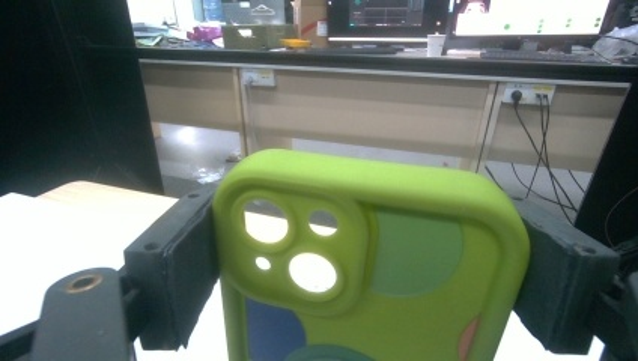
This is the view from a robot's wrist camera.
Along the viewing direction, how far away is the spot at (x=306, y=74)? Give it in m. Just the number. 1.54
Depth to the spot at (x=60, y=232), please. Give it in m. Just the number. 0.42
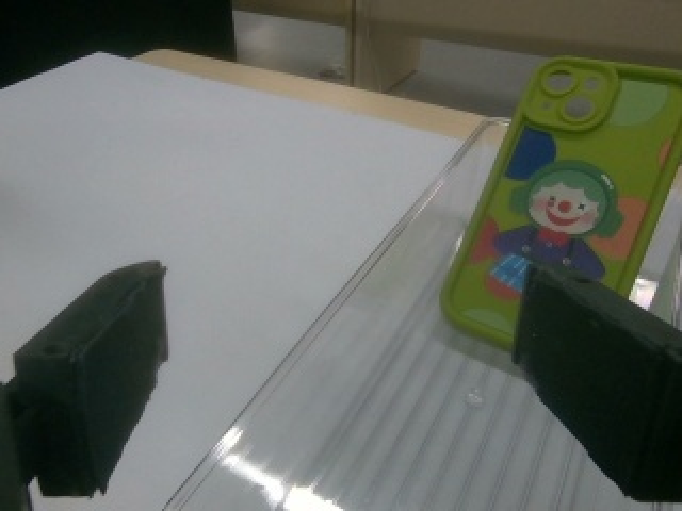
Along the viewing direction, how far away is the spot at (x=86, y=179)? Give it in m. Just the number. 0.36
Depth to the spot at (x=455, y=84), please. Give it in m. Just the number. 2.09
